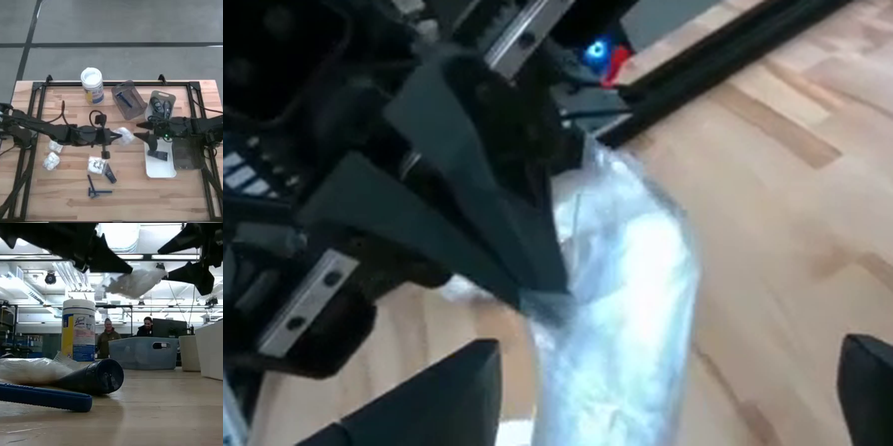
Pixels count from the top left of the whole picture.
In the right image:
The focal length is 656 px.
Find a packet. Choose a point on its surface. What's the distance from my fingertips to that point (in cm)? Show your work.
Where the fingertips would meet: pixel (686, 374), depth ≈ 10.9 cm
Packet: pixel (617, 339), depth ≈ 14.7 cm
Forward = object depth - fingertip depth = 14.7 - 10.9 = 3.8 cm
Right of the fingertips ≈ -1.2 cm
Down from the fingertips ≈ -0.1 cm
Total distance = √(forward² + right² + down²) = √(3.8² + (-1.2)² + (-0.1)²) = 4.0 cm
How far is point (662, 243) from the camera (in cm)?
15.9
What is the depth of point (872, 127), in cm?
47.6
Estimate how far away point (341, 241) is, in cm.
19.0
